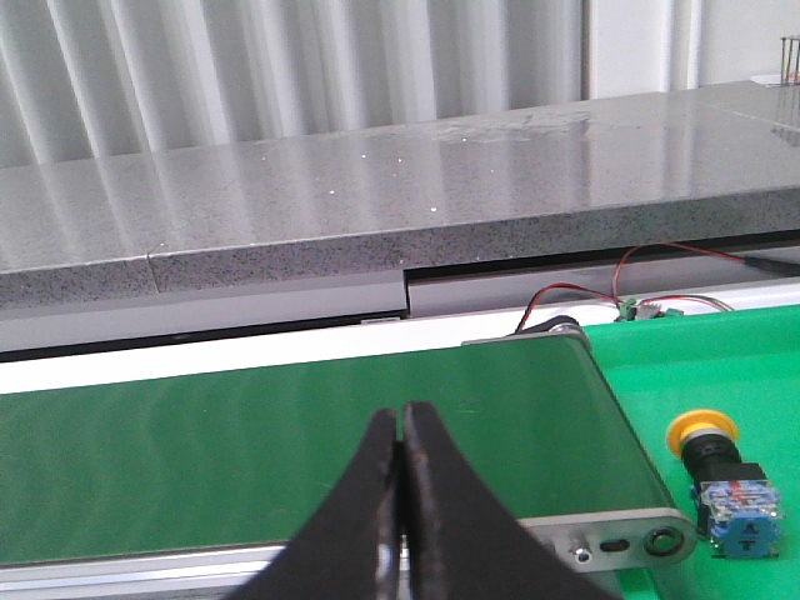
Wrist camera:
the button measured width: 3.7 cm
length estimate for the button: 8.2 cm
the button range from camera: 31.9 cm
